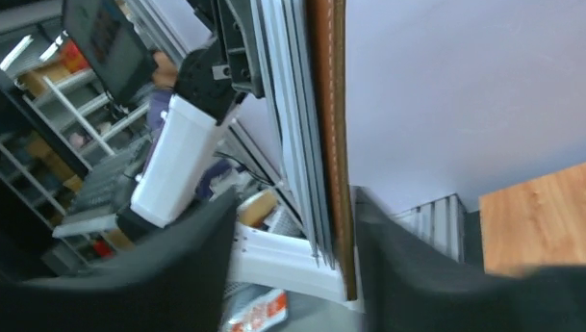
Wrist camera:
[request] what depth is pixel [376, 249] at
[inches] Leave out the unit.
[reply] 3.7
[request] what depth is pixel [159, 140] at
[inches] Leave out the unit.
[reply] 17.2
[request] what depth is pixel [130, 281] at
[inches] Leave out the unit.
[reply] 2.7
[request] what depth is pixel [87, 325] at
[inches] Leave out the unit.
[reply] 2.1
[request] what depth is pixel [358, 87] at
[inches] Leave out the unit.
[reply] 27.6
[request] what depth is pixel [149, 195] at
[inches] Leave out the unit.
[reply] 18.9
